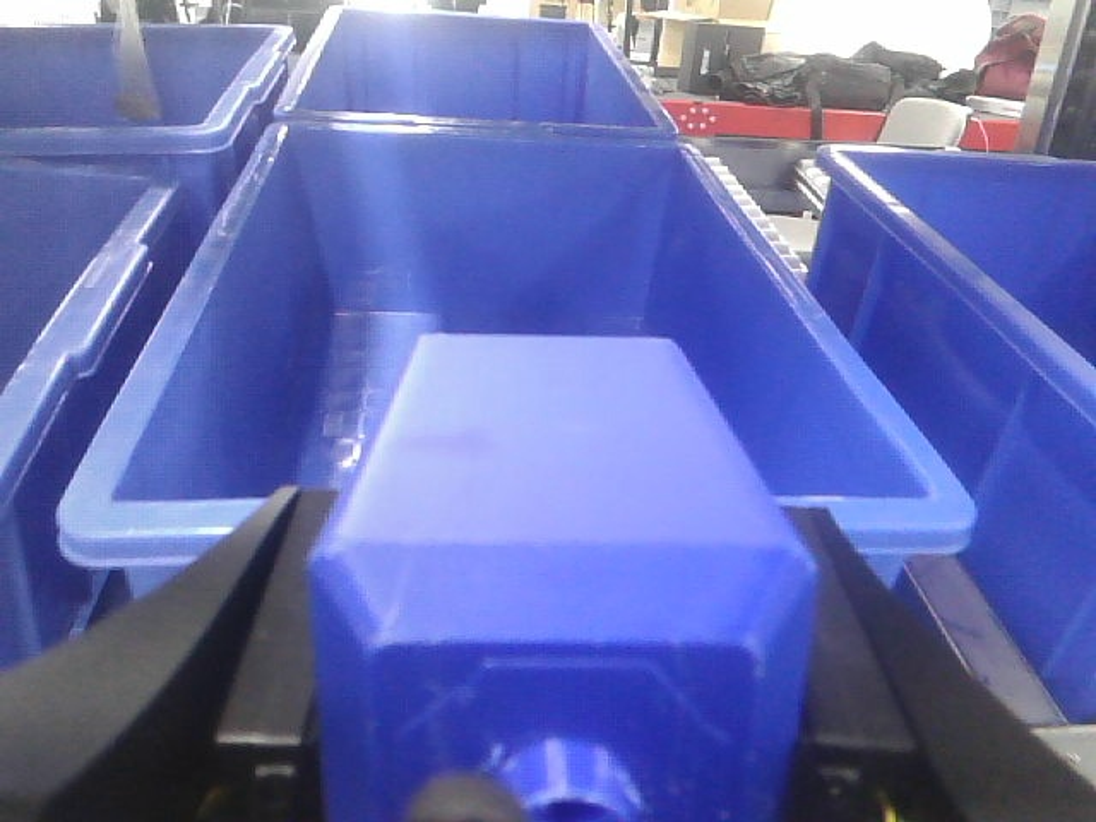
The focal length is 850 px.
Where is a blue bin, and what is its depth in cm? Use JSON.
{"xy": [374, 67], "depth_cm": 109.0}
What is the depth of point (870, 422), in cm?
40.2
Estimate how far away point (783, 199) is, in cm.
124.8
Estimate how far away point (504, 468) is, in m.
0.086
